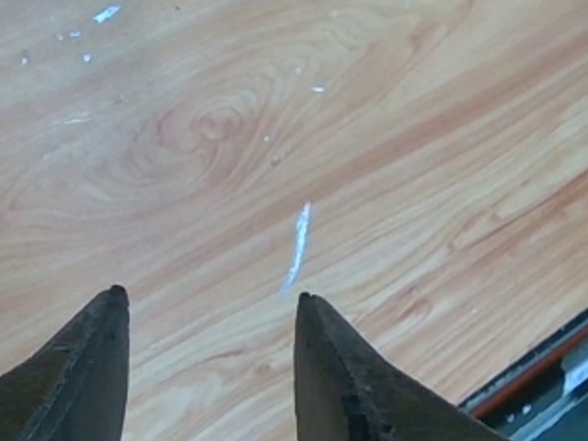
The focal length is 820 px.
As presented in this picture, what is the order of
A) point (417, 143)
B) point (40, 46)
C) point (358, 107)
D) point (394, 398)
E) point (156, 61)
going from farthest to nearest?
point (417, 143), point (358, 107), point (156, 61), point (40, 46), point (394, 398)

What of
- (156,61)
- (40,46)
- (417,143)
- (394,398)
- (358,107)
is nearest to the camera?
(394,398)

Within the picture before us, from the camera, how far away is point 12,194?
0.227m

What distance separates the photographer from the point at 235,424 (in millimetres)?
296

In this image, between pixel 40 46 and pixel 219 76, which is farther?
pixel 219 76

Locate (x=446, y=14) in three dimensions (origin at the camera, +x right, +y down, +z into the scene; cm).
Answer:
(5.4, -7.4, 30.1)

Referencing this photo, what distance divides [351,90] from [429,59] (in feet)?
0.117

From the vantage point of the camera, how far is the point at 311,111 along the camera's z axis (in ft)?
0.912

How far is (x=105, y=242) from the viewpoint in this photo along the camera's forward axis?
24.8cm

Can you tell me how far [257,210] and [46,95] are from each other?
0.272 ft

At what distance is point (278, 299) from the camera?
11.49 inches

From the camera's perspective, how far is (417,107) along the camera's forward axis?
305mm

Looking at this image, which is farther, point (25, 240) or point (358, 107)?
point (358, 107)

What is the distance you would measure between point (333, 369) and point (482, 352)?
0.887 feet

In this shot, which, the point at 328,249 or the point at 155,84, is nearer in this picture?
the point at 155,84

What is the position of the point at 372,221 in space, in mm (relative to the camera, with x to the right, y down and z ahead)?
(28, 0, 307)

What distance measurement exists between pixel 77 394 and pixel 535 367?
33.0cm

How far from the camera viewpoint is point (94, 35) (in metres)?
0.228

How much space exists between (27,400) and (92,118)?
155 mm

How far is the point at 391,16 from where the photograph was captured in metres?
0.287

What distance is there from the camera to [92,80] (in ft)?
0.760

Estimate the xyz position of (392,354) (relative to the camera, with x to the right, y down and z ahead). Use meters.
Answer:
(0.038, 0.053, 0.332)

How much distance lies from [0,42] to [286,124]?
98 millimetres
